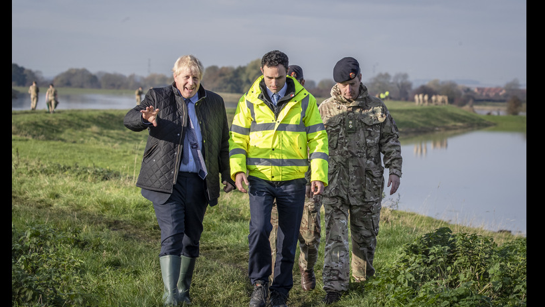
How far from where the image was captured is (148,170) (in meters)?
5.19

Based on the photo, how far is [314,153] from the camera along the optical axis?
526cm

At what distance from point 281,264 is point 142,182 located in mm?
1495

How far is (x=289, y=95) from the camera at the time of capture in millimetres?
5172

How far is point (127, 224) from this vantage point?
29.3ft

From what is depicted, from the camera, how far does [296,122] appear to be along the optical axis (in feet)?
17.0

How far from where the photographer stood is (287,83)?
5.35 meters

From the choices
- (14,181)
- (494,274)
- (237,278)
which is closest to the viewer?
(494,274)

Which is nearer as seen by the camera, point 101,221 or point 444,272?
point 444,272

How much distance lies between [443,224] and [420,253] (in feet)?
21.4

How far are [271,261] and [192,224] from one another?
0.90m

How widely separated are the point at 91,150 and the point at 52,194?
1248 cm

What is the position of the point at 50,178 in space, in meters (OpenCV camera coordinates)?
(-4.77, 0.54, 12.39)

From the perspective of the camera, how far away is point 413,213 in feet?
45.7

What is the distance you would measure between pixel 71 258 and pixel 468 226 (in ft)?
26.7

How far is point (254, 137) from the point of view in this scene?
5227mm

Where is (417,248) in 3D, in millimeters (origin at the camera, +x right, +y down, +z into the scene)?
(1427, 939, 5697)

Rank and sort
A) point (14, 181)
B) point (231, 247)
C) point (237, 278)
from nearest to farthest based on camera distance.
point (237, 278) → point (231, 247) → point (14, 181)

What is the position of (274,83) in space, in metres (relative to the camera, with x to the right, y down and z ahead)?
(0.02, -0.62, 5.14)

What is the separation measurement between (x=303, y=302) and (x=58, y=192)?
6.86 meters

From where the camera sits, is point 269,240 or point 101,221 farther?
point 101,221

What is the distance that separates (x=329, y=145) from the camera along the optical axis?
598cm

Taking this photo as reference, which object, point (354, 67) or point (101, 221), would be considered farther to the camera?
point (101, 221)
